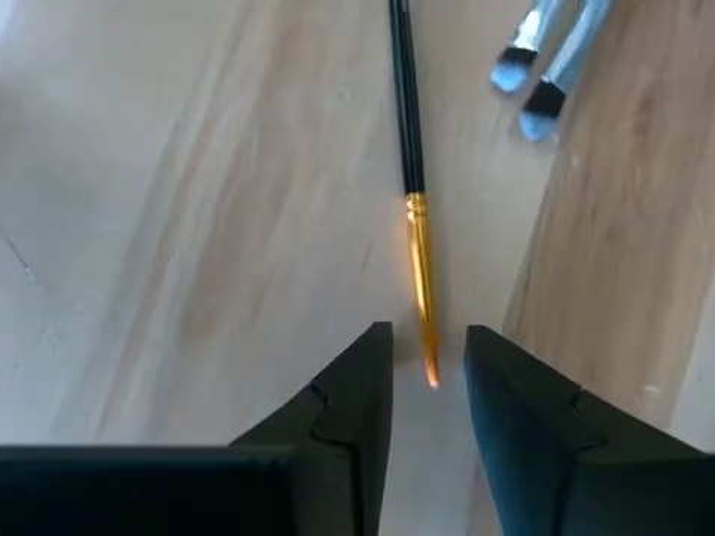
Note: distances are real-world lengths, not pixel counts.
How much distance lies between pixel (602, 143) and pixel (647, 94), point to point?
1.6 centimeters
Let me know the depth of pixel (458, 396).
10.0 centimeters
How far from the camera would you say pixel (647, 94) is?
10.3 centimeters
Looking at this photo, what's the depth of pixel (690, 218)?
10.2 centimeters
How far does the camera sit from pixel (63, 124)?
10.3 centimeters
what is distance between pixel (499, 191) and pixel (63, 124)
9.2 centimeters
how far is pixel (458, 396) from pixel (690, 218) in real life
6.5 centimeters
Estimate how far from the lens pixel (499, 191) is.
10.2 centimeters
